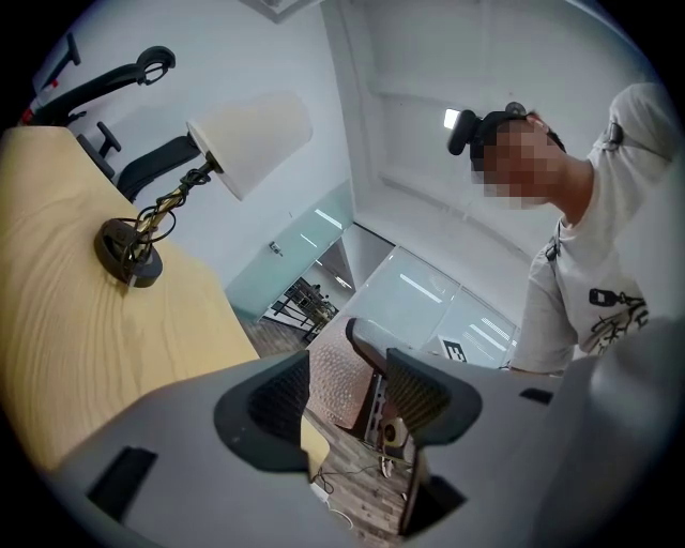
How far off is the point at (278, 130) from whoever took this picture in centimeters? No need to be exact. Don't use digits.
eighteen centimetres

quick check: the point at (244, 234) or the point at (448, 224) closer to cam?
the point at (244, 234)

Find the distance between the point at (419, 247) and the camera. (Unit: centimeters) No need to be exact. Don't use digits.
two hundred twenty-nine centimetres

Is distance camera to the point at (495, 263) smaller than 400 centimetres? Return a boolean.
true

